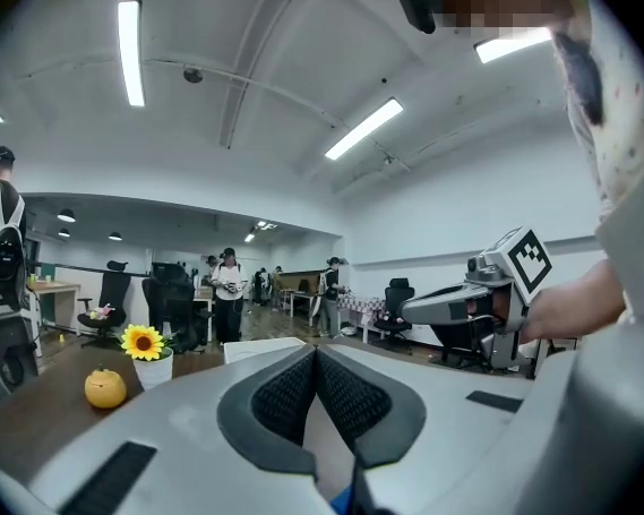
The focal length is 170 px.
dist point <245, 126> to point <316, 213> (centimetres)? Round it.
The distance is about 204 cm.
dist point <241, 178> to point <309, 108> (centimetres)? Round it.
The distance is about 157 cm.
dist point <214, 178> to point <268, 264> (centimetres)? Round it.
The distance is about 348 cm.
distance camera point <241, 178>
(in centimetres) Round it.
I'd estimate 261 cm.
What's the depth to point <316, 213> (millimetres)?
Roughly 3454 mm from the viewpoint.
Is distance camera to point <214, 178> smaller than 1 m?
No
